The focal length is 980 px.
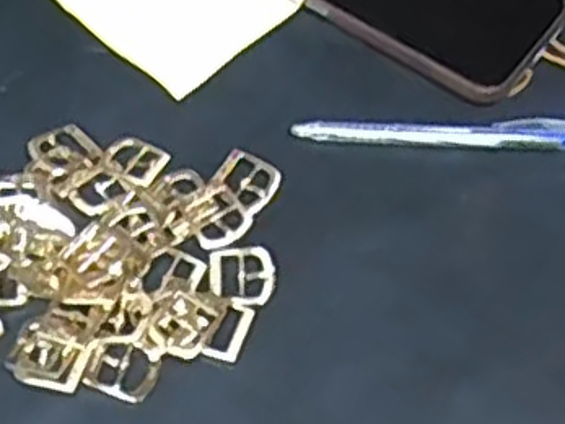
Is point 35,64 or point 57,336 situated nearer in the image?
point 57,336

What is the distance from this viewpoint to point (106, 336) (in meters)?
0.386

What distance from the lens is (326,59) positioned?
0.475 metres

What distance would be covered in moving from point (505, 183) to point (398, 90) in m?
0.068

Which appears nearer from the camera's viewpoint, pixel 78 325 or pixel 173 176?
pixel 78 325

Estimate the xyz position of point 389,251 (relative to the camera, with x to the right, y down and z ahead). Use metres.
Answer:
(0.045, 0.017, 0.418)

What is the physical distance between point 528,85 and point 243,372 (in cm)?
19.9

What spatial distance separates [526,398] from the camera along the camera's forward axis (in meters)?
0.386

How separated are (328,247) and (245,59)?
0.358 ft

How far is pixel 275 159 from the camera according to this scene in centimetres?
43.8

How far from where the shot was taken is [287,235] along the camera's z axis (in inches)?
16.45

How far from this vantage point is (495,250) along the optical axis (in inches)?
16.59

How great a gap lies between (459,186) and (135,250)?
5.70 inches

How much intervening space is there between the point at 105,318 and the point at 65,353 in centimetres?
2.1

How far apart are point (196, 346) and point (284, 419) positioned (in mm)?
45

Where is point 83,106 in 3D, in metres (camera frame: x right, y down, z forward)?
(-0.092, -0.049, 0.452)

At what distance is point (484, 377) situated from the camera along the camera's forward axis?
0.388m

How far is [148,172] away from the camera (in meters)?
0.430

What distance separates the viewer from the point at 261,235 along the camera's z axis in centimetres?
41.8

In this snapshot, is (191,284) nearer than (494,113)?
Yes

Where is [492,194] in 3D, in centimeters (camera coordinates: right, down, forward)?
(9.2, -0.7, 43.8)
